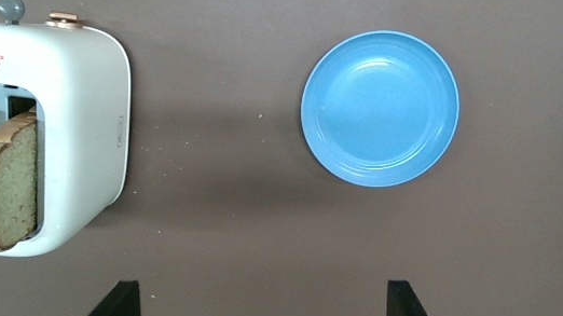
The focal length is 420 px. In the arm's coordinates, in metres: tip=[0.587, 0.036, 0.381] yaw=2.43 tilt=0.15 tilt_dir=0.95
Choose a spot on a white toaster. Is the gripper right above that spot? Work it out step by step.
White toaster: pixel (73, 126)
Where the gripper would land: (279, 106)
Error right in the picture ≈ -0.190 m
Error up in the picture ≈ 0.014 m (as if seen from straight overhead; perspective puts the point's pixel below the landing spot)
Picture right, in the arm's axes = (cos(yaw), sin(yaw)) = (cos(2.43), sin(2.43)) = (-0.757, 0.653)
Picture up, in the arm's axes = (-sin(yaw), cos(yaw)) = (-0.653, -0.757)
Move = error right · picture right + error up · picture up = -0.190 · (-0.757, 0.653) + 0.014 · (-0.653, -0.757) = (0.135, -0.135) m
Target = tip + move = (0.587, 0.036) + (0.135, -0.135) = (0.722, -0.099) m
Distance to move = √(0.135² + (-0.135)²) = 0.191 m
Lined up (within 0.02 m)? 0.191 ≥ 0.02, so no
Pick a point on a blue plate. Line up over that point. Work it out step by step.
Blue plate: pixel (380, 109)
Where the gripper would land: (279, 106)
Error right in the picture ≈ 0.129 m
Error up in the picture ≈ -0.005 m
Picture right, in the arm's axes = (cos(yaw), sin(yaw)) = (cos(2.43), sin(2.43)) = (-0.757, 0.653)
Picture up, in the arm's axes = (-sin(yaw), cos(yaw)) = (-0.653, -0.757)
Move = error right · picture right + error up · picture up = 0.129 · (-0.757, 0.653) + (-0.005) · (-0.653, -0.757) = (-0.094, 0.088) m
Target = tip + move = (0.587, 0.036) + (-0.094, 0.088) = (0.493, 0.124) m
Distance to move = √((-0.094)² + 0.088²) = 0.129 m
Lined up before the move (within 0.02 m)? 0.129 ≥ 0.02, so no
